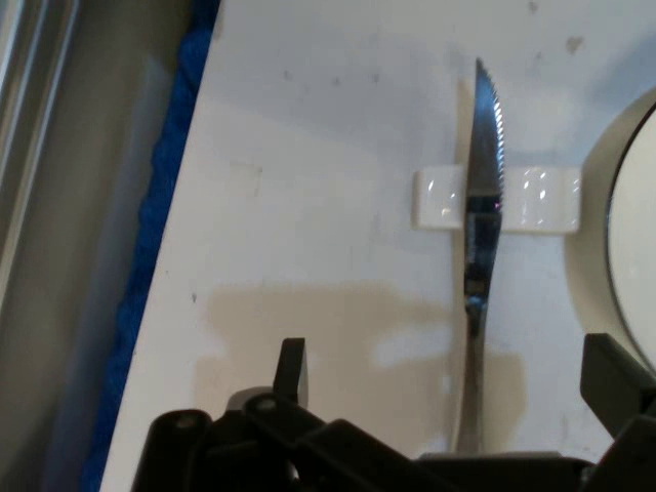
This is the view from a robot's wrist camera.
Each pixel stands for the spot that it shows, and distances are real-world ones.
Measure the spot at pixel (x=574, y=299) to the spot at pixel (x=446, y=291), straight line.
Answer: Roughly 2.4 inches in a straight line.
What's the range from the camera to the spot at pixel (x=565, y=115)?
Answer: It's roughly 12.0 inches from the lens.
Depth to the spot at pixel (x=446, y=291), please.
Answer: That's 12.2 inches.
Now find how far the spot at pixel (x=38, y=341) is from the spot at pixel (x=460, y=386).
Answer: It comes to 17.0 inches.
